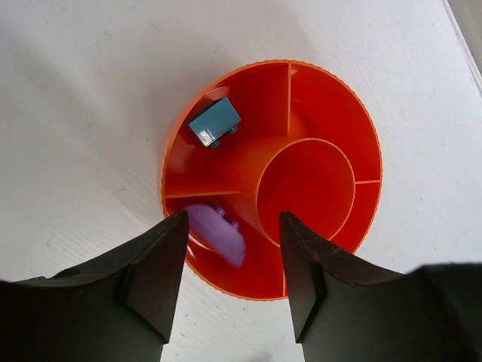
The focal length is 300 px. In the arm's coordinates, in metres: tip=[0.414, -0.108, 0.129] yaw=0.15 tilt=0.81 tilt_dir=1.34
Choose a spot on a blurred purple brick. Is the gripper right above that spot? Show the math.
Blurred purple brick: pixel (218, 231)
Spot straight below the gripper: (202, 195)
Error right in the image ≈ 0.008 m
Error up in the image ≈ -0.023 m
Image right, in the arm's axes = (cos(yaw), sin(yaw)) = (cos(0.15), sin(0.15)) = (0.989, 0.149)
Image up, in the arm's axes = (-sin(yaw), cos(yaw)) = (-0.149, 0.989)
Move = error right * image right + error up * image up = 0.008 * (0.989, 0.149) + (-0.023) * (-0.149, 0.989) = (0.011, -0.022) m
New position = tip + move = (0.414, -0.108) + (0.011, -0.022) = (0.425, -0.130) m
Distance to move = sqrt(0.011^2 + (-0.022)^2) = 0.025 m
Lined up (within 0.02 m)? 0.025 >= 0.02, so no
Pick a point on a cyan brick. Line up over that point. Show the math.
Cyan brick: pixel (215, 121)
Spot straight below the gripper: (202, 195)
Error right in the image ≈ 0.007 m
Error up in the image ≈ 0.051 m
Image right, in the arm's axes = (cos(yaw), sin(yaw)) = (cos(0.15), sin(0.15)) = (0.989, 0.149)
Image up, in the arm's axes = (-sin(yaw), cos(yaw)) = (-0.149, 0.989)
Move = error right * image right + error up * image up = 0.007 * (0.989, 0.149) + 0.051 * (-0.149, 0.989) = (-0.001, 0.051) m
New position = tip + move = (0.414, -0.108) + (-0.001, 0.051) = (0.413, -0.057) m
Distance to move = sqrt((-0.001)^2 + 0.051^2) = 0.051 m
Lined up already (within 0.02 m)? 0.051 >= 0.02, so no
